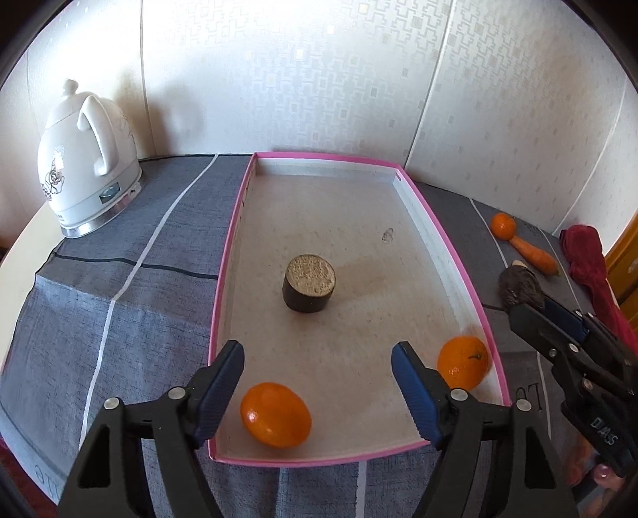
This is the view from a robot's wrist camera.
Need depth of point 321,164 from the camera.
roughly 277 mm
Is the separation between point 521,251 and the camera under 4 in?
no
